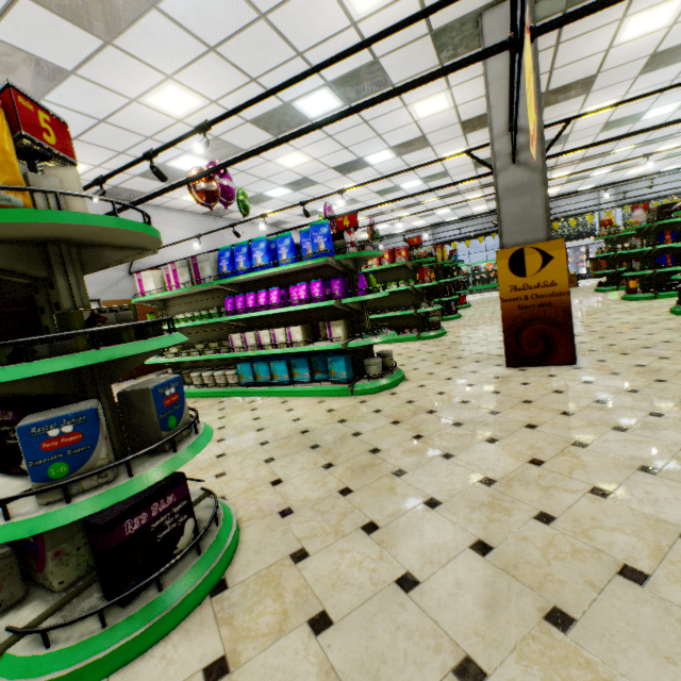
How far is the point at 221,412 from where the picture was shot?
16.3ft

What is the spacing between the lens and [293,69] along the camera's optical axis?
17.7ft

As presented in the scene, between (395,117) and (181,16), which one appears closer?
(181,16)

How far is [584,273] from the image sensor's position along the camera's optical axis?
19.8m

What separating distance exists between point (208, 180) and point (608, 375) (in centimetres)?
604

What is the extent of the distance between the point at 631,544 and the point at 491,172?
5346mm

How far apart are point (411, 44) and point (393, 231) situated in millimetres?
18184

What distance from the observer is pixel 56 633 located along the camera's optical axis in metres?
1.50

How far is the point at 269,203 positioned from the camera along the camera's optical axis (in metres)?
12.3

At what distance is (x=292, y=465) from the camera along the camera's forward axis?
3.01m

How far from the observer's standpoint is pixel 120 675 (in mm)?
1423

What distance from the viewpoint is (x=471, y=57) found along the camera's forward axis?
96.3 inches

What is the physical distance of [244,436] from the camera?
12.7 feet

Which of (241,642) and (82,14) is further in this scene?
(82,14)

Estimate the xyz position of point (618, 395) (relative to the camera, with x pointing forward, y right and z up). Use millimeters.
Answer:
(3369, 2753, -542)

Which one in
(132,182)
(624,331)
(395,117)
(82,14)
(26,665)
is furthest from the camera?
(132,182)

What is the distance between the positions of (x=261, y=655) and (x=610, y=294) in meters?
13.9

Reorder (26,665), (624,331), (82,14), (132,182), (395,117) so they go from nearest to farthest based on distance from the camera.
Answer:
(26,665) < (82,14) < (624,331) < (395,117) < (132,182)

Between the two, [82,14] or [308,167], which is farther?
[308,167]

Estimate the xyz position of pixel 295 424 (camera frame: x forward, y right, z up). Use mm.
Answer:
(4012, -533, -984)

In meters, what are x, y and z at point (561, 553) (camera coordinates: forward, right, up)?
(1.67, 1.08, -1.04)

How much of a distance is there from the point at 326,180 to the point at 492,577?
1111 centimetres

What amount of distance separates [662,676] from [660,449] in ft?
5.70
